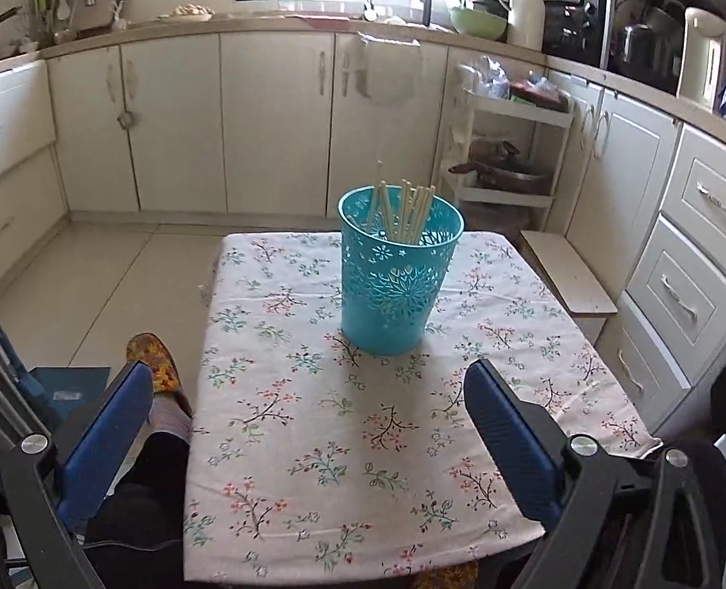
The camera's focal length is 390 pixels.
I want to know how far the spot at <182, 336> is from the camera. Answer: The image puts the spot at <182, 336> at a depth of 0.972 m.
Which is further off, the spot at <140, 350> or the spot at <40, 220>? Answer: When the spot at <140, 350> and the spot at <40, 220> are compared by camera distance, the farther is the spot at <40, 220>.
How far back from the lens is the spot at <14, 261>? Answer: The spot at <14, 261> lies at roughly 0.955 m from the camera.
Need to know the nearer one: the spot at <297, 303> or the spot at <507, 555>. Answer: In the comparison between the spot at <297, 303> and the spot at <507, 555>, the closer to the camera is the spot at <507, 555>.
distance camera the spot at <192, 65> Answer: The estimated depth of the spot at <192, 65> from the camera is 0.998 m.
